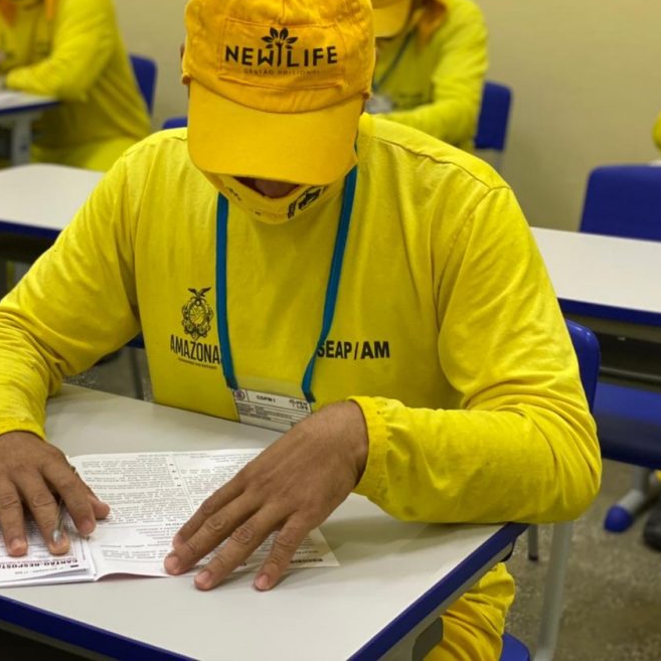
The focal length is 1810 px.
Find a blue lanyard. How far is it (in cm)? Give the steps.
Location: (327, 298)
Endpoints: (222, 374), (355, 169)
Span in the image = sqrt((355 - 222)^2 + (374 - 169)^2) = 244 px
Physical span: about 22.9 cm
Depth = focal length * physical span / span in the image = 1810 * 22.9 / 244 = 169.9 cm
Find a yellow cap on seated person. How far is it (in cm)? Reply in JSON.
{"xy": [277, 58], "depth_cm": 154.2}
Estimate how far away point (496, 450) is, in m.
1.53
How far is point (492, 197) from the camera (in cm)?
164.4
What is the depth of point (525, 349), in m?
1.60
